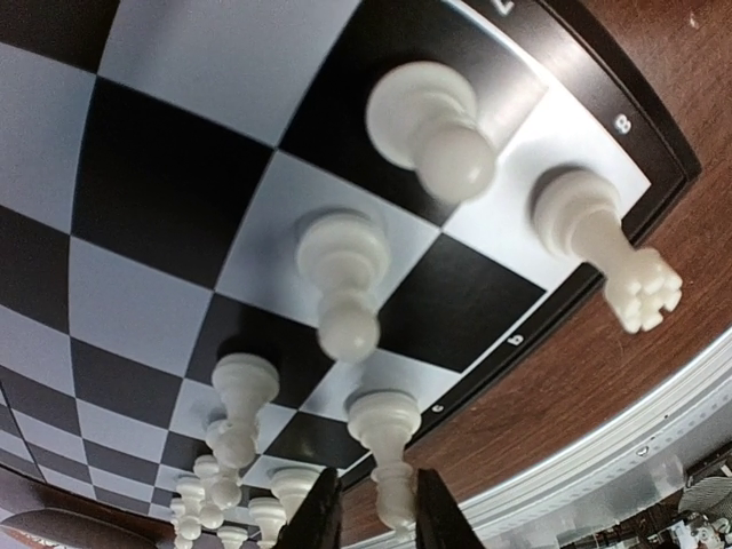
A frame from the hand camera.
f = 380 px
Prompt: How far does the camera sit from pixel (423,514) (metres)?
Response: I'd say 0.074 m.

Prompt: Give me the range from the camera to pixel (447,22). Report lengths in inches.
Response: Approximately 1.7 in.

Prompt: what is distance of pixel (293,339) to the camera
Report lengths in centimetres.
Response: I'd estimate 8.1 cm.

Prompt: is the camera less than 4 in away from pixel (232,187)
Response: yes

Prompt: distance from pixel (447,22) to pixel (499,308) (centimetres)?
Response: 5.8 cm or so.

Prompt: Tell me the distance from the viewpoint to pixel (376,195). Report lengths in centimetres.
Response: Depth: 6.1 cm.

